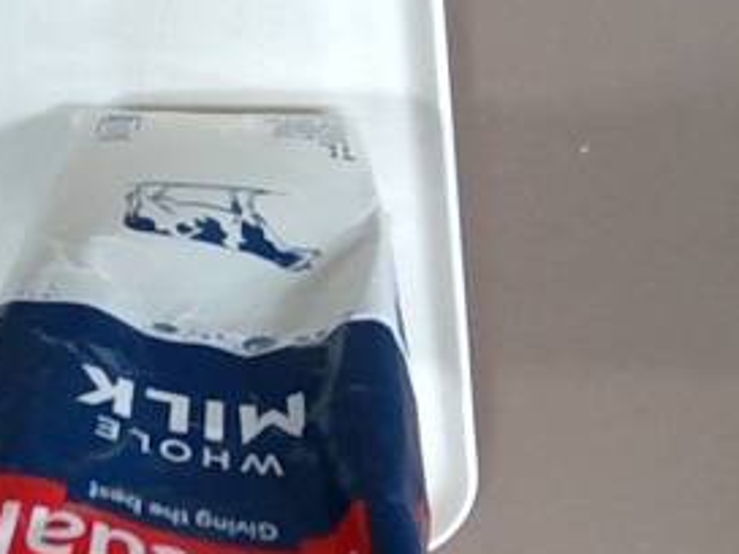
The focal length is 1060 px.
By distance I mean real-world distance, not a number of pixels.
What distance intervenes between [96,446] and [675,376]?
24.3 centimetres

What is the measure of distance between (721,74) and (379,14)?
0.316 ft

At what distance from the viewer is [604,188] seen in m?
0.313

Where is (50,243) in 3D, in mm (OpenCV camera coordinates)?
(-59, -6, 190)

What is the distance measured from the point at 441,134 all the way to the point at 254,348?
0.136 metres

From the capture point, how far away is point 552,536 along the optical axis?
0.374m

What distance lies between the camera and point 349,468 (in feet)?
0.491

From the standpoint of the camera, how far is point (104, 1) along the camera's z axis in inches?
10.67

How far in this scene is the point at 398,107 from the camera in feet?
0.951

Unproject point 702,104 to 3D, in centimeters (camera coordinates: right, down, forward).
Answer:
(9.1, -4.7, 30.3)

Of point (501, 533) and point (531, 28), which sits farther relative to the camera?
point (501, 533)

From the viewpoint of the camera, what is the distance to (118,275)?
0.182 meters

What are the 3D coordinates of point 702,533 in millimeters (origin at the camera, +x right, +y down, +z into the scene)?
(114, 89, 377)

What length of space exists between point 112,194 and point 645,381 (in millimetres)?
199

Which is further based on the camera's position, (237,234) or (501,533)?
(501,533)

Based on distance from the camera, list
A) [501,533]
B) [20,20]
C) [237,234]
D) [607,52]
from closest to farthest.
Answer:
[237,234] < [20,20] < [607,52] < [501,533]

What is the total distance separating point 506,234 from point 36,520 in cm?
21.1

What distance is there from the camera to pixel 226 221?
0.208 metres

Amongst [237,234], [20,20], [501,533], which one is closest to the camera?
[237,234]

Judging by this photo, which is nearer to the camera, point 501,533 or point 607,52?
point 607,52

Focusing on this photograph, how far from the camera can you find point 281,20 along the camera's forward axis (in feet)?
0.906

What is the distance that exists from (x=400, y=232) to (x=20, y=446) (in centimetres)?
18.2

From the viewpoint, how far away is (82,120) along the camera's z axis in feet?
0.908
